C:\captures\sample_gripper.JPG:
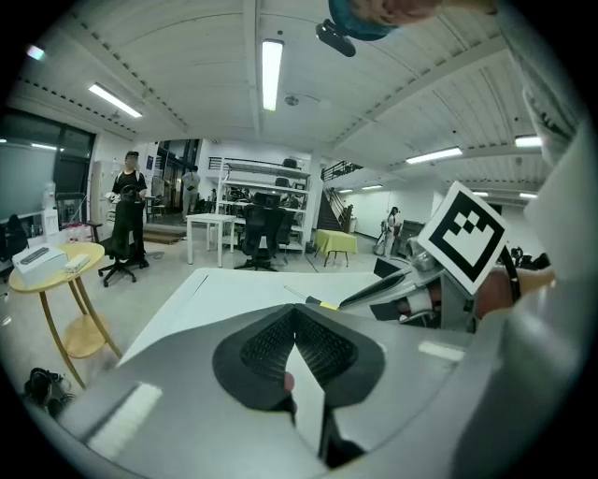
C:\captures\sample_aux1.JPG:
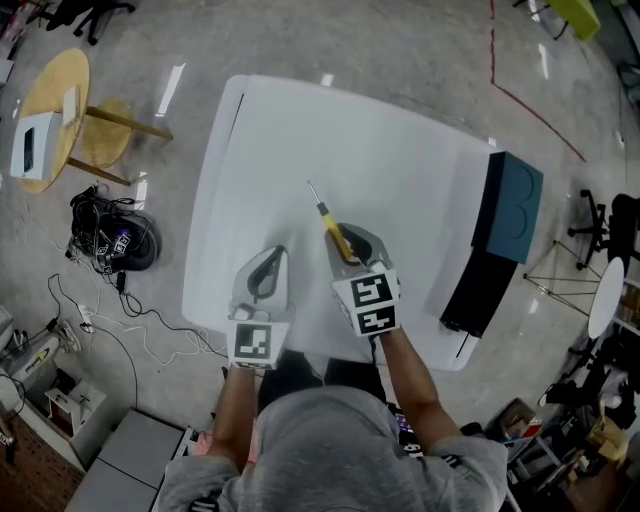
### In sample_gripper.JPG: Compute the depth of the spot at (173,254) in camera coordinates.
Approx. 2.11 m.

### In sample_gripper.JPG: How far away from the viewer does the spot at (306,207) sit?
Approx. 3.40 m.

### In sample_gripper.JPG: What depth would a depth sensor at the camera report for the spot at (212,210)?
Approx. 4.61 m.

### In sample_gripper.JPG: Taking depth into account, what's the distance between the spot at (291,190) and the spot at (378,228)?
Approx. 4.39 m.

